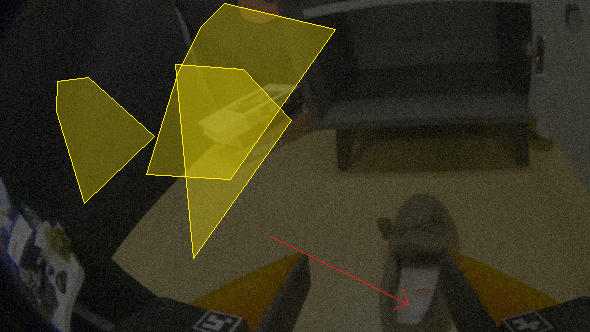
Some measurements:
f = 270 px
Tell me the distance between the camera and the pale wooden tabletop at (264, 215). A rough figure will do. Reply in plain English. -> Somewhere near 472 millimeters.
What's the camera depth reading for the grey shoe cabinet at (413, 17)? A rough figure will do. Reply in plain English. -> The grey shoe cabinet at (413, 17) sits about 468 millimeters away.
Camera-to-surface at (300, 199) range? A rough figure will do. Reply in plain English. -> The surface at (300, 199) sits about 479 millimeters away.
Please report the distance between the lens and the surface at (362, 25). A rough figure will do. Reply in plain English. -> About 530 millimeters from the camera.
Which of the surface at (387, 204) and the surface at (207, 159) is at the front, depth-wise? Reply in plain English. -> The nearer one is the surface at (387, 204).
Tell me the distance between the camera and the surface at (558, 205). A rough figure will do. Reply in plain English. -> That's 250 millimeters.
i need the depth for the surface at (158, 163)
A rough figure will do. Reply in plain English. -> Close to 995 millimeters.
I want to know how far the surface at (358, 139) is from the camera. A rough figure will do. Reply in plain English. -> Depth: 616 millimeters.
